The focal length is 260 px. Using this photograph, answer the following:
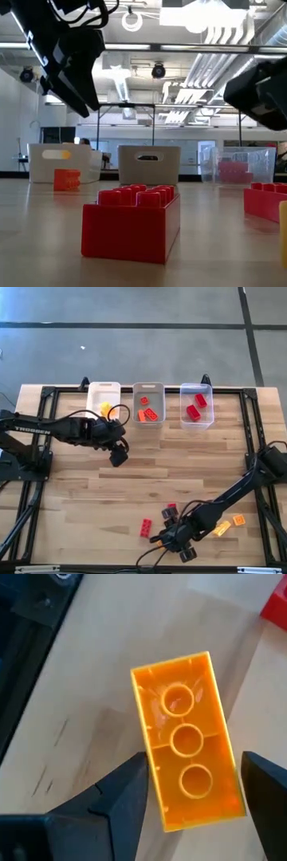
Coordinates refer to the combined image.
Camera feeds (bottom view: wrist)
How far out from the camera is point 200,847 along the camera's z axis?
0.375ft

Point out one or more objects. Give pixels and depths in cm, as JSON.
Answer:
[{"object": "upturned yellow-orange block", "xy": [186, 741], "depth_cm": 10.0}]

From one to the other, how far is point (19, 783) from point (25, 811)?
1.4 cm

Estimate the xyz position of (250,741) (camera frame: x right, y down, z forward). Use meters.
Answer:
(0.049, 0.011, 0.113)

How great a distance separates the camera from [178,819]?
9.8 centimetres

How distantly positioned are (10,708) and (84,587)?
2.80 inches

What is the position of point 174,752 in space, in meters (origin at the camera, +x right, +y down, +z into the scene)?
(0.012, 0.014, 0.098)

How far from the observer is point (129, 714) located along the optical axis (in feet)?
0.410

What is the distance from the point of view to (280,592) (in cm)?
9.8

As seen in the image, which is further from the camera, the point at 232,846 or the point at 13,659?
the point at 13,659

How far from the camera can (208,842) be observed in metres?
0.114

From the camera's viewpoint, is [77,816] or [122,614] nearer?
[77,816]

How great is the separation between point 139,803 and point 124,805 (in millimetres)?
18

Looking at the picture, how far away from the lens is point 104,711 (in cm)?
12.7

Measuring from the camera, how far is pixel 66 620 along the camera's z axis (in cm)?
13.4

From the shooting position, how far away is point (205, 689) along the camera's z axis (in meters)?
0.099

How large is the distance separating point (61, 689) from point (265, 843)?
4.34 inches

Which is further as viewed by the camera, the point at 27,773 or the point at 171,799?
the point at 27,773
